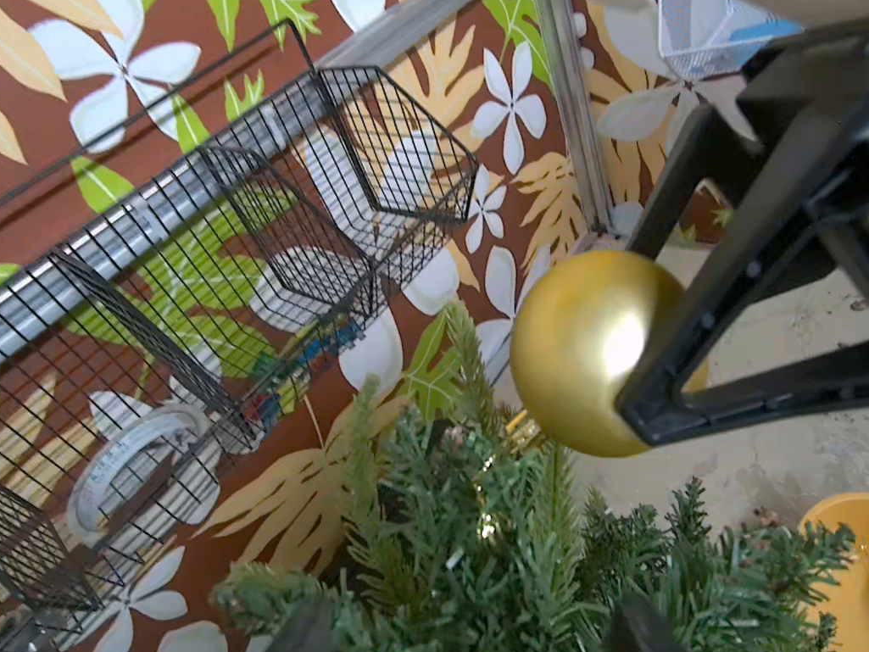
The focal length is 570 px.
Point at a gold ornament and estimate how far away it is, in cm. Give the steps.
Location: (591, 309)
Endpoints: (567, 445), (611, 251)
Apparent size = √((611 - 567)² + (445 - 251)²) = 199 px
True size ≈ 5.3 cm
Depth = focal length · true size / apparent size = 570 · 5.3 / 199 = 15.2 cm
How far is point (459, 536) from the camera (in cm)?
14.1
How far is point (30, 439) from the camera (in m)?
0.383
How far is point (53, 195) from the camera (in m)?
0.367
